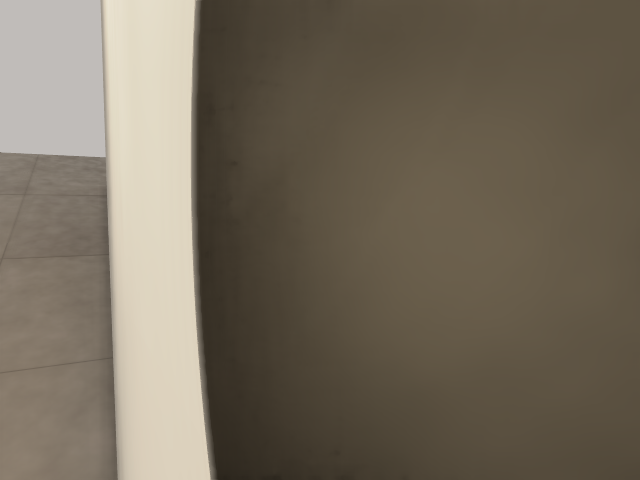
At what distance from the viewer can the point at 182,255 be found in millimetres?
22

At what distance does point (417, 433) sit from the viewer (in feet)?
0.384

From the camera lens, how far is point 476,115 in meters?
0.095

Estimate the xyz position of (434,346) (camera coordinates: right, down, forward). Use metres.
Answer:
(0.029, 0.027, 0.110)

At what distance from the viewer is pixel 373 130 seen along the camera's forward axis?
0.132 m

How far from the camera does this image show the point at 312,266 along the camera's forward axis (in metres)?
0.174

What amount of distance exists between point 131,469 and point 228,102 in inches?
9.11

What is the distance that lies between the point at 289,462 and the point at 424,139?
0.541ft

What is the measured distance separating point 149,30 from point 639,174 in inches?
2.78

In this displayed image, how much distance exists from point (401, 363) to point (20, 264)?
1817mm

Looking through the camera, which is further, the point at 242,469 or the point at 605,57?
the point at 242,469

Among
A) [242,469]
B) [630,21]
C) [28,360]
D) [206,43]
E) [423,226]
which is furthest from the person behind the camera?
[28,360]

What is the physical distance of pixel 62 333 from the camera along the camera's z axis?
4.282 ft

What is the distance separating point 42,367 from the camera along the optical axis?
1.181m

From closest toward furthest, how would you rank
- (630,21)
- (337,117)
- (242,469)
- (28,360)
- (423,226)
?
(630,21) → (423,226) → (337,117) → (242,469) → (28,360)

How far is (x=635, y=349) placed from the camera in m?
0.068

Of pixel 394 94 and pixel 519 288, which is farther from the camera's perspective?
pixel 394 94

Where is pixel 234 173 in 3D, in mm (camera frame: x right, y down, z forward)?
(-54, -42, 275)

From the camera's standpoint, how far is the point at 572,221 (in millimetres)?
76

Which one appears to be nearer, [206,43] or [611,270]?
[611,270]

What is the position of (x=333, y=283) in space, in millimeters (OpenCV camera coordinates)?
(5, 16, 158)

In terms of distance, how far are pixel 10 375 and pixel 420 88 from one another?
1.383 m

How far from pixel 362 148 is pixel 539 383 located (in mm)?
83
